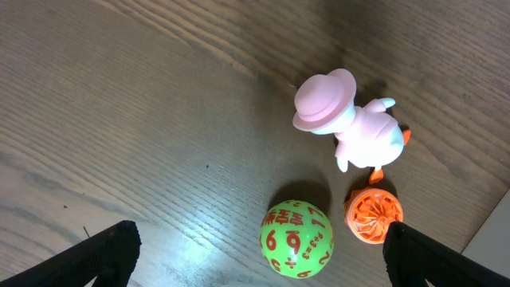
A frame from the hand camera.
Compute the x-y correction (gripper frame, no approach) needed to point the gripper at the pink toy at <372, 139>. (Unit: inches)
right 4.0 in / down 0.9 in
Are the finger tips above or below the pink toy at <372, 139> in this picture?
below
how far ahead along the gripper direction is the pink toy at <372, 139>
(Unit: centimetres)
13.1 cm
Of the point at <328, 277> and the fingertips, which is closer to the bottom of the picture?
the point at <328, 277>
